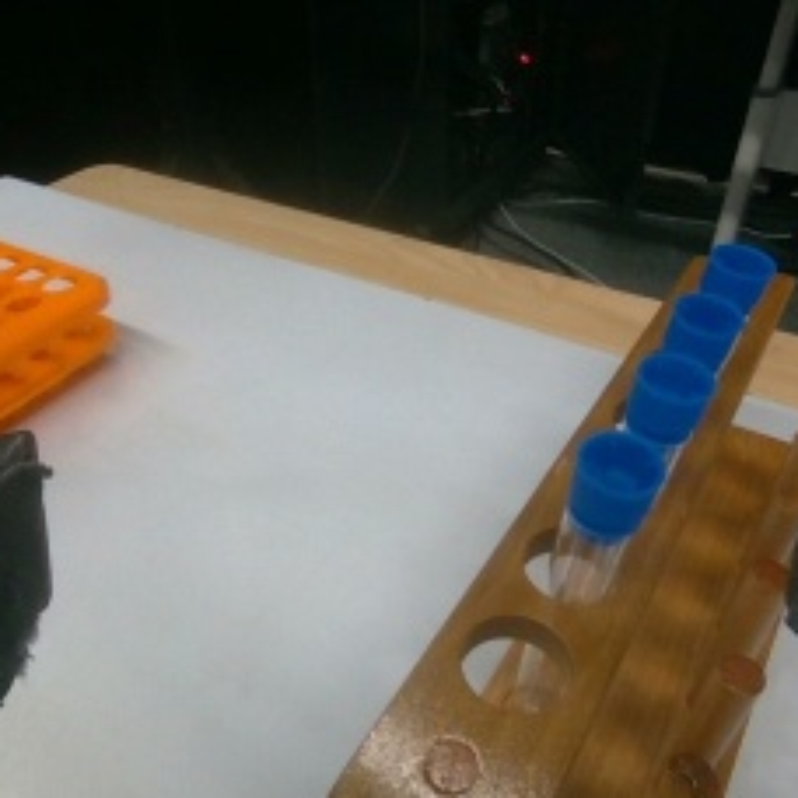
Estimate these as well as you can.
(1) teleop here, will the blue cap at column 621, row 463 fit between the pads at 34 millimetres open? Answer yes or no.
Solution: yes
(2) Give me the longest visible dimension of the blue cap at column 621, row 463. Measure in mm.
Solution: ~21 millimetres
